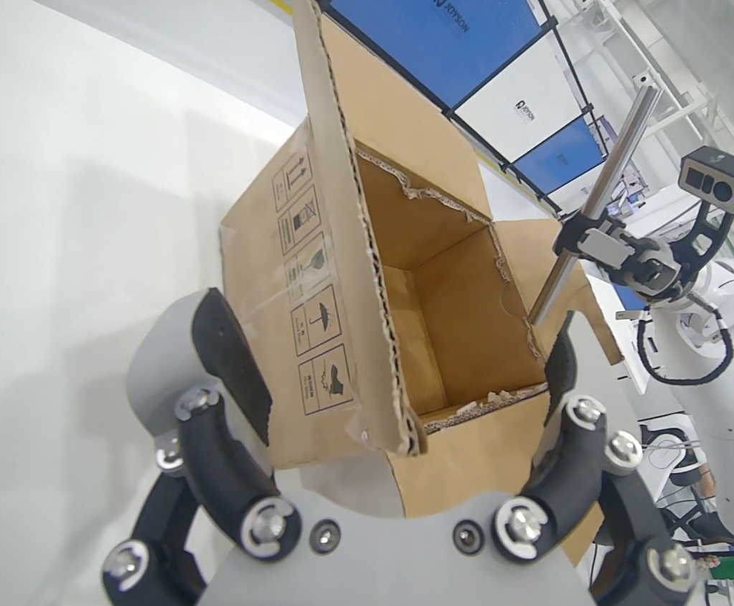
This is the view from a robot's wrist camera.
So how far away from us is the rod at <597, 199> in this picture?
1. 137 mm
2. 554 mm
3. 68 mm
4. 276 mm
4
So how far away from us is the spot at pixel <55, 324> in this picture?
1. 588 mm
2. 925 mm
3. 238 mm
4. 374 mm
3
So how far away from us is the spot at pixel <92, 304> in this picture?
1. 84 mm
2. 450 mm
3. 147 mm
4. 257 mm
4
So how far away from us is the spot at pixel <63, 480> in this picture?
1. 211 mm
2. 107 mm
1
